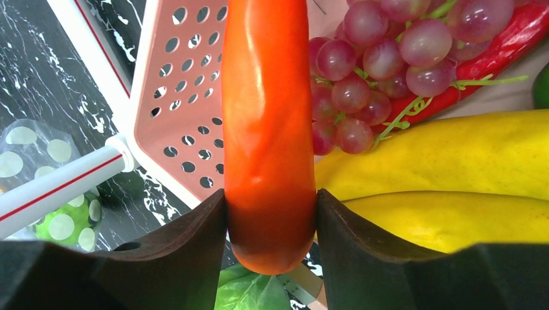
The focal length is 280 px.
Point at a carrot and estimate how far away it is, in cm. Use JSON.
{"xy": [265, 88], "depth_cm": 10.2}
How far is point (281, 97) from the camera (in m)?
0.104
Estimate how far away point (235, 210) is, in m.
0.120
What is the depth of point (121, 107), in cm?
24.6
